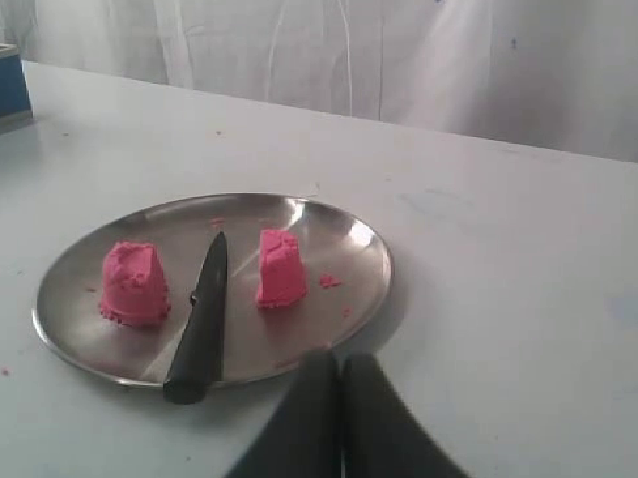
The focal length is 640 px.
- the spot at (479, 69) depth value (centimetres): 81.5
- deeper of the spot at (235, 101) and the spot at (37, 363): spot at (235, 101)
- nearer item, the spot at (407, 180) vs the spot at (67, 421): spot at (67, 421)
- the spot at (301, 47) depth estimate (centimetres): 94.9
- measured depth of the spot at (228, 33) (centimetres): 101.1
